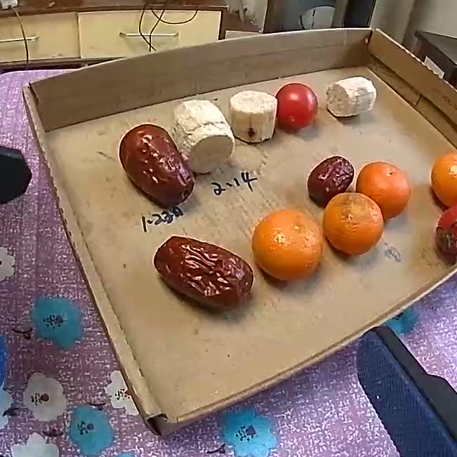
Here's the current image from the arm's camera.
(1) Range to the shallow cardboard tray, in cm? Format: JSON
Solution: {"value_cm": 17.3}
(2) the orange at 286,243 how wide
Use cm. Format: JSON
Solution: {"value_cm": 3.3}
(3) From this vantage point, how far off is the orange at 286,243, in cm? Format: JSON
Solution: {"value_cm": 18.8}
